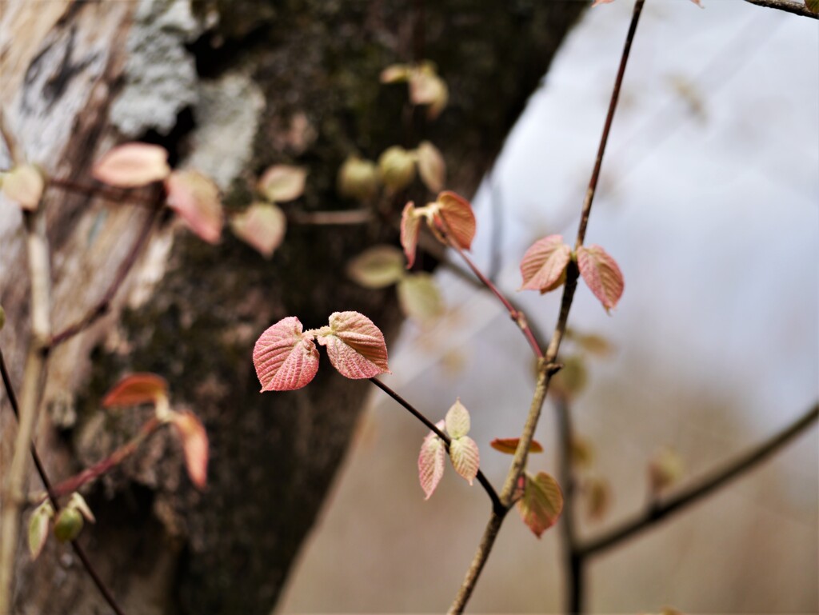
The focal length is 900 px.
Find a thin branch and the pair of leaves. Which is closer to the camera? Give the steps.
Thin branch: pixel (113, 285), depth ≈ 47.2 cm
Pair of leaves: pixel (301, 350), depth ≈ 29.8 cm
Depths: 29.8 < 47.2
Closer to the camera: pair of leaves
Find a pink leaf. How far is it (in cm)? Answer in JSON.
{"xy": [431, 462], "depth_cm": 31.5}
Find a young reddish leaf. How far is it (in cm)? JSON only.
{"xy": [193, 445], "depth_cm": 42.1}
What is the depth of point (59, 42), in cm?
47.3
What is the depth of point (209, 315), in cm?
52.5
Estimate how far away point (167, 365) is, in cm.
51.0
